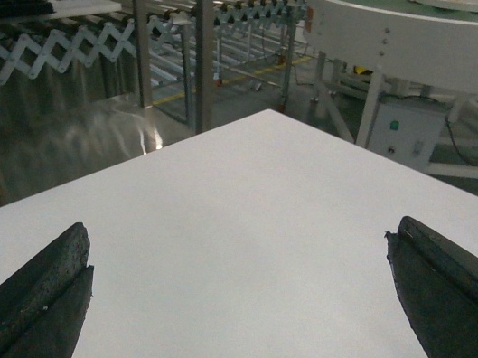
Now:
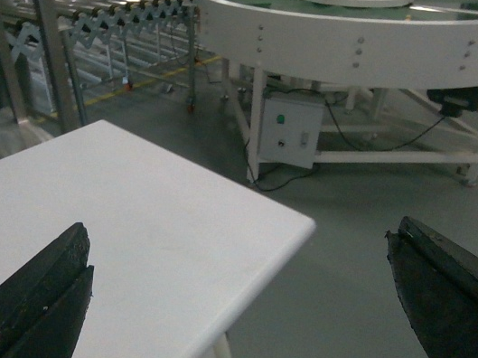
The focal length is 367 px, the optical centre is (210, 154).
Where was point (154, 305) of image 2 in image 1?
hidden
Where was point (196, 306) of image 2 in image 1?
hidden
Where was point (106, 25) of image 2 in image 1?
[218, 21]
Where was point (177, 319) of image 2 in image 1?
hidden
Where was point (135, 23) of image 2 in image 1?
[244, 21]
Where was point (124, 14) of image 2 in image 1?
[234, 11]
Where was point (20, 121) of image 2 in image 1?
[146, 106]
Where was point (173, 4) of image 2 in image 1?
[278, 4]
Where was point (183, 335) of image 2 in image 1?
hidden
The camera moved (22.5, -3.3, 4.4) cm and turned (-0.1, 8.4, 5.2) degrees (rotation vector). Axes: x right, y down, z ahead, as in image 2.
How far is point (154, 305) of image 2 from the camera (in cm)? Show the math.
Match in image 1: hidden, so can't triangulate
Depth by eye ≈ 37.9 cm
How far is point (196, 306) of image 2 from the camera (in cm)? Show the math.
Match in image 1: hidden, so can't triangulate
Depth by eye ≈ 37.6 cm
